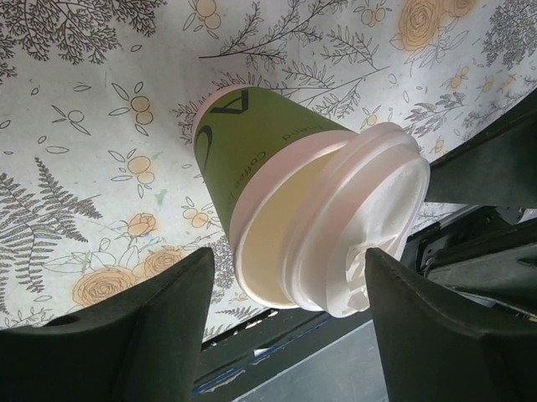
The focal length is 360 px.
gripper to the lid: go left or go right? right
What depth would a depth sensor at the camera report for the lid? 12.7 centimetres
